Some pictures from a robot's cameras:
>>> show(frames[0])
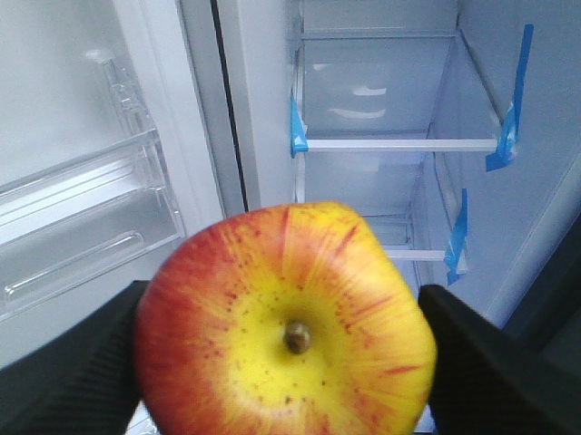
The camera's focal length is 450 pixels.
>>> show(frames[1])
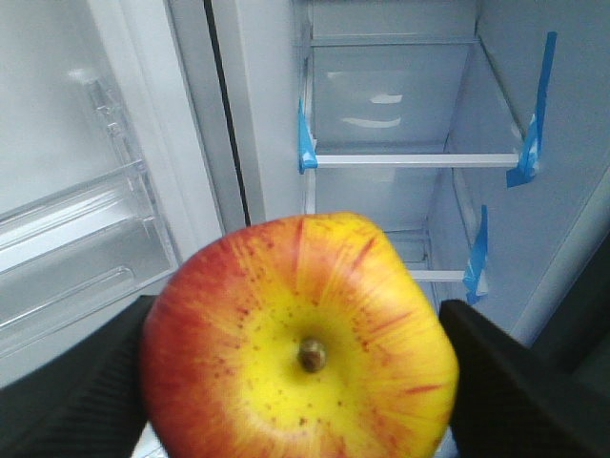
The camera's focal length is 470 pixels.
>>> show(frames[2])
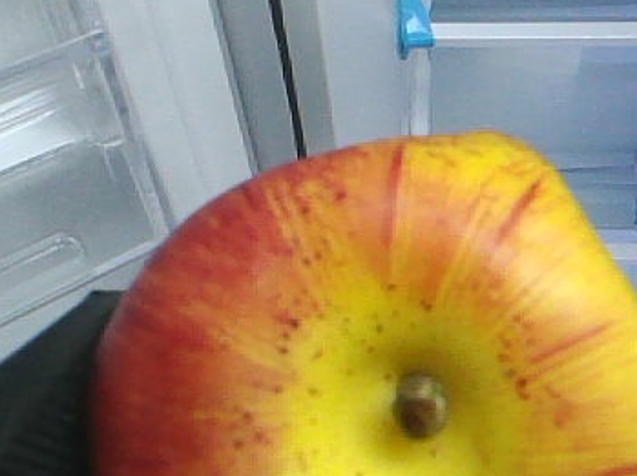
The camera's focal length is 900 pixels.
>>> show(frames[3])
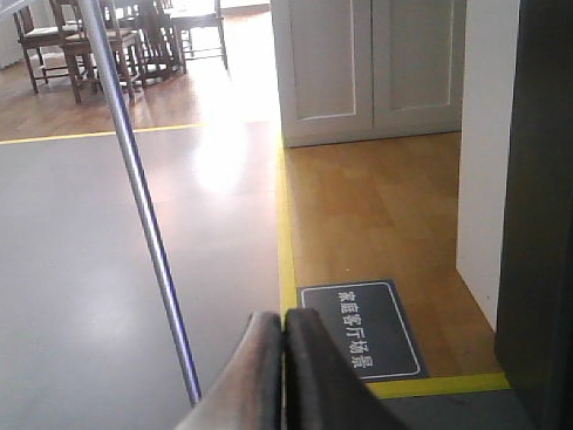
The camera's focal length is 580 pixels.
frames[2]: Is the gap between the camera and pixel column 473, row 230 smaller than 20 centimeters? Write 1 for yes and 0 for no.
1

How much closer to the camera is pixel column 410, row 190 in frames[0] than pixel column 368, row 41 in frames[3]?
164.9 centimeters

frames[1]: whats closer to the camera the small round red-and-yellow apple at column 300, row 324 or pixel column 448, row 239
the small round red-and-yellow apple at column 300, row 324

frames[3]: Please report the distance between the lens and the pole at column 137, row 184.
85.4 centimeters

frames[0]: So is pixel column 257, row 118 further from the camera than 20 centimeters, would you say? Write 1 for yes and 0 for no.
1

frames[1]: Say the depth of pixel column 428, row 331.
9.3 centimeters

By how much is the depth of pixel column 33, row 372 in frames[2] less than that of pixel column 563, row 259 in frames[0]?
43.3 centimeters

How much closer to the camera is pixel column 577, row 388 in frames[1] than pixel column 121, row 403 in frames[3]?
137.8 centimeters

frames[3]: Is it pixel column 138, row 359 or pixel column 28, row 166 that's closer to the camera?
pixel column 138, row 359

